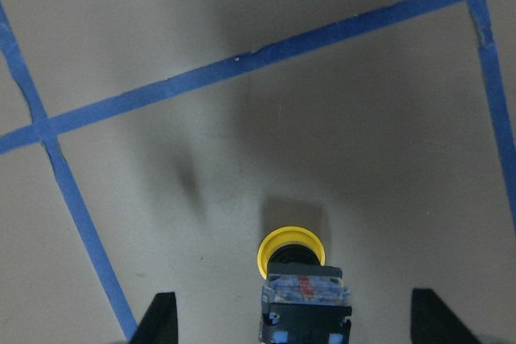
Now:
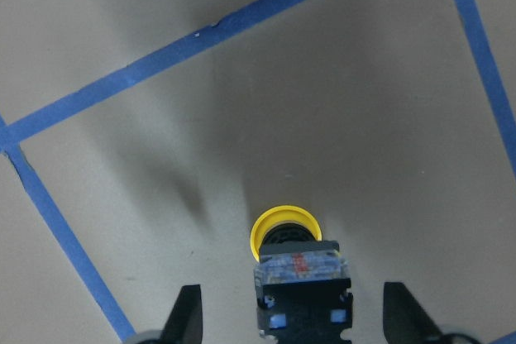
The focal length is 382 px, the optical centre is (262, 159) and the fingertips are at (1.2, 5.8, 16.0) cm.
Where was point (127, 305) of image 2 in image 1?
[134, 300]
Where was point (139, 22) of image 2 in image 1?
[185, 41]
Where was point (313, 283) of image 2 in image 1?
[316, 306]
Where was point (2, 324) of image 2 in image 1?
[14, 302]
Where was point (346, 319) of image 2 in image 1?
out of view
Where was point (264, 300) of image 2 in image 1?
[269, 316]
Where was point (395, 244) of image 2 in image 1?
[393, 275]
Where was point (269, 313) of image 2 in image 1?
[273, 329]
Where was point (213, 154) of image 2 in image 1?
[234, 170]
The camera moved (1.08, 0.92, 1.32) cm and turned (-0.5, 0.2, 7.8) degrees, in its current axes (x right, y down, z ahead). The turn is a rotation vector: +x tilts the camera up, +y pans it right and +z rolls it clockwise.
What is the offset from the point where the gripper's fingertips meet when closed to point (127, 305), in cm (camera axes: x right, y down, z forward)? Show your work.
Same point in image 1: (134, 300)
Lens distortion: small
Corrected for the turn = (134, 300) rotated by (0.5, -0.2, -7.8) degrees = (153, 312)
Parallax in x = 153 − 127 = 26 px
Pixels from centre = 153 − 262 = -109 px
Depth = (focal length × move right − pixels from centre × move ahead) ÷ parallax = (382 × 1.08 − (-109) × 1.32) ÷ 26 = (412.56 − (-143.88)) ÷ 26 = 556.44 ÷ 26 = 21.4 cm
Right of the camera = (x − centre x) × depth ÷ focal length = (127 − 262) × 21.4 ÷ 382 = -7.6 cm
Down from the camera = (y − centre y) × depth ÷ focal length = (305 − 159) × 21.4 ÷ 382 = 8.2 cm
From the fingertips = (right, down, depth) − fingertips = (-7.6, 8.2, 21.4) − (1.2, 5.8, 16.0) = (-8.8, 2.4, 5.4) cm
If I closed now, would that point be between the fingertips? no
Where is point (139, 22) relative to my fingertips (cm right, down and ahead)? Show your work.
Same point in image 1: (185, 41)
Lens distortion: small
Corrected for the turn = (185, 41) rotated by (0.5, -0.2, -7.8) degrees = (168, 49)
Parallax in x = 168 − 139 = 29 px
Pixels from centre = 168 − 262 = -94 px
Depth = (focal length × move right − pixels from centre × move ahead) ÷ parallax = (382 × 1.08 − (-94) × 1.32) ÷ 29 = (412.56 − (-124.08)) ÷ 29 = 536.64 ÷ 29 = 18.5 cm
Right of the camera = (x − centre x) × depth ÷ focal length = (139 − 262) × 18.5 ÷ 382 = -6.0 cm
Down from the camera = (y − centre y) × depth ÷ focal length = (22 − 159) × 18.5 ÷ 382 = -6.6 cm
From the fingertips = (right, down, depth) − fingertips = (-6.0, -6.6, 18.5) − (1.2, 5.8, 16.0) = (-7.2, -12.4, 2.5) cm
If I closed now, would that point be between the fingertips? no
